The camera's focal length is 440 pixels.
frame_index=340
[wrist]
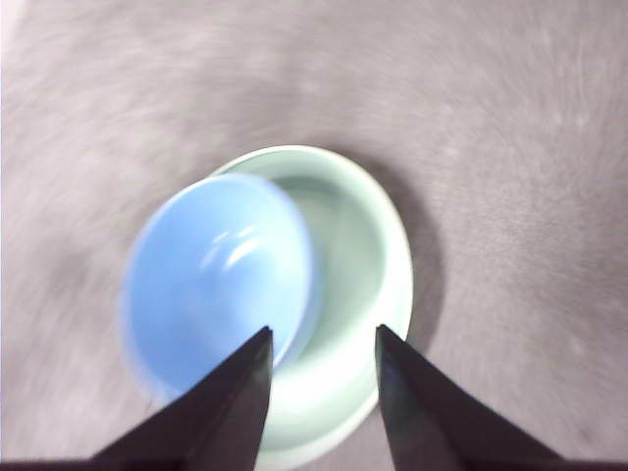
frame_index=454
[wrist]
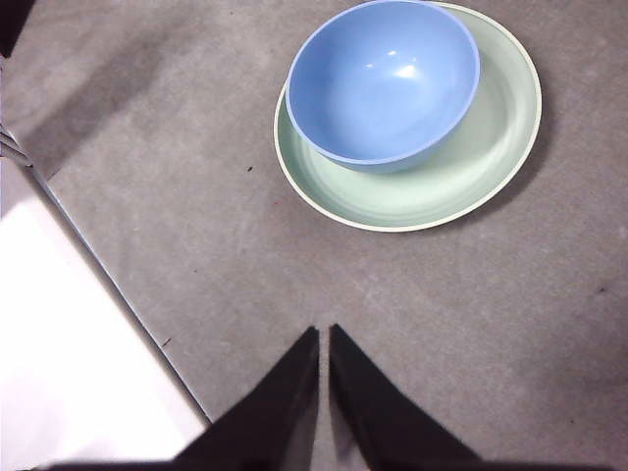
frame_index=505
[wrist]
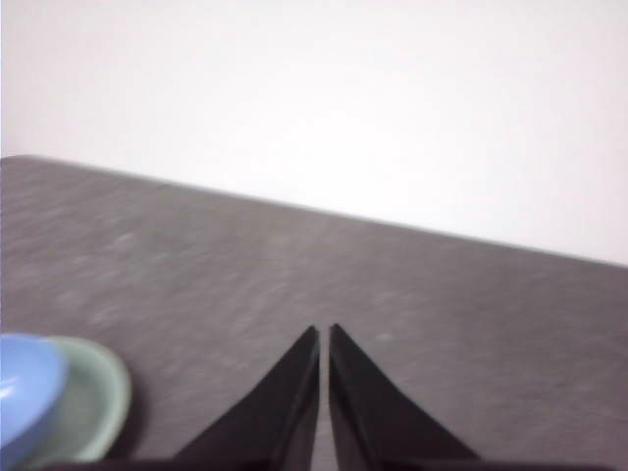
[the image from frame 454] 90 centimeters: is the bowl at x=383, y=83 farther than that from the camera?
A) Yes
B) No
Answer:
B
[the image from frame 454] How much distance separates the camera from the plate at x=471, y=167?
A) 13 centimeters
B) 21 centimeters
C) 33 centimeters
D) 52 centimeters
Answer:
C
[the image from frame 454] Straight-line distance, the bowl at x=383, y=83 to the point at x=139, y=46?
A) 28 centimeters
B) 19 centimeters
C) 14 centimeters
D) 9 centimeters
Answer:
A
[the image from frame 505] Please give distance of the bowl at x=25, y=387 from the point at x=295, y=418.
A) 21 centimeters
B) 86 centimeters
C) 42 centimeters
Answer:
C
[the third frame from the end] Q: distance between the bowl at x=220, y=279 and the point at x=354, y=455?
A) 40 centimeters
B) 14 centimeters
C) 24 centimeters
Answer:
B
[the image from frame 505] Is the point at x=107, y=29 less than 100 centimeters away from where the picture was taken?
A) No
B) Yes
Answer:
B
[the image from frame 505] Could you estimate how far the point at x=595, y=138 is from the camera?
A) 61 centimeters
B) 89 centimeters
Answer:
A
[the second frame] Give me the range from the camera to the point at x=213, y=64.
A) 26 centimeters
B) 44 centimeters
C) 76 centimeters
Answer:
B
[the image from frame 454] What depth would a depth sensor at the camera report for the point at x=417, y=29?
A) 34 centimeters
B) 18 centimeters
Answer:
A
